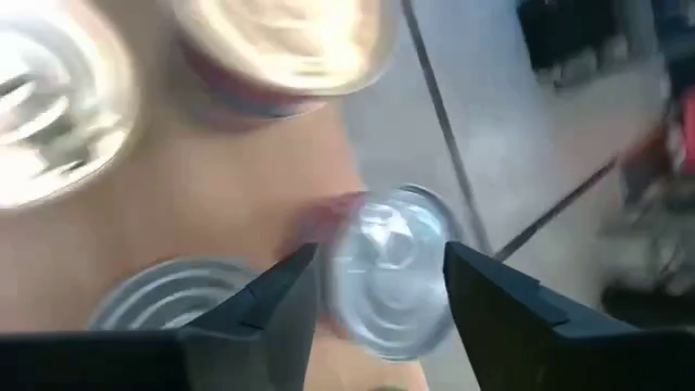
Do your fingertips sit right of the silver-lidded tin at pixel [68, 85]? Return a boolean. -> True
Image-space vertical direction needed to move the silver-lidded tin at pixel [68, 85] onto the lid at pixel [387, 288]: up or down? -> Down.
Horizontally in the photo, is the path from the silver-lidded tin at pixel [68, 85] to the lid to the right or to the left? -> Right.
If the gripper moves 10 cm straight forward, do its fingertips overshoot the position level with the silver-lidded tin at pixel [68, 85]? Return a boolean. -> True
